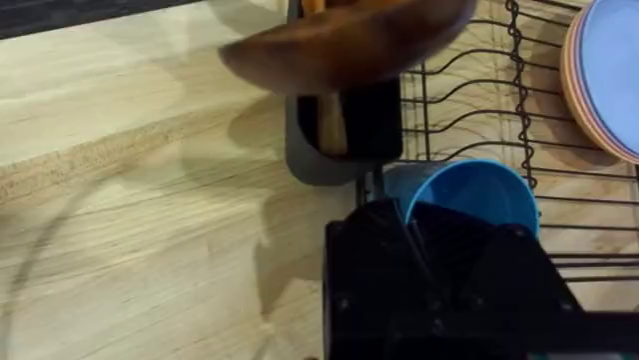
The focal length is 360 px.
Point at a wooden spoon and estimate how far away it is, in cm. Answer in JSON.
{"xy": [349, 45], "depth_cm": 6.3}
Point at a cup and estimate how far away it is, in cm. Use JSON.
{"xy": [469, 195], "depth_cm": 22.9}
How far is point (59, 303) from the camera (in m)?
0.24
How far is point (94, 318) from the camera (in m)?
0.24
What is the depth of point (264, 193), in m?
0.29
